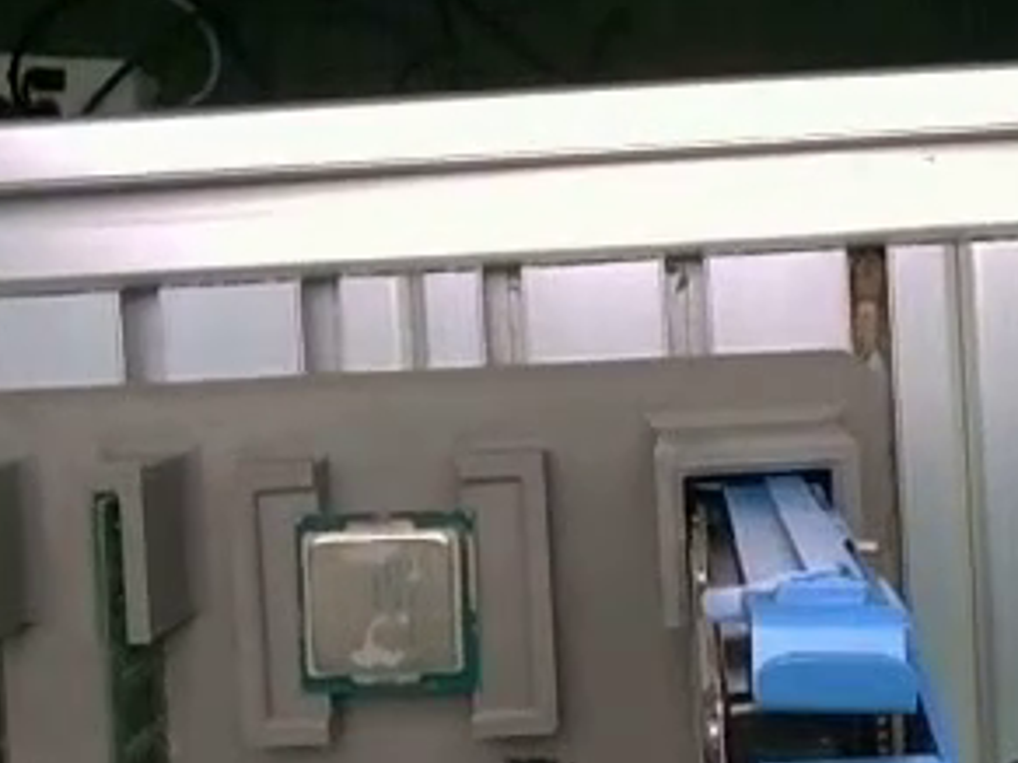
Operator: From where this photo was taken, how far away is the disk seen at (795, 628)?
Robot: About 144 mm
Operator: need distance the disk seen at (795, 628) to the grey fixture tray seen at (603, 418)
Robot: About 153 mm
Operator: Quick one: is the processor chip seen at (386, 603) under 54 mm wide?
Robot: Yes
Operator: What's the z-distance of the processor chip seen at (386, 603) from the camera?
Robot: About 281 mm
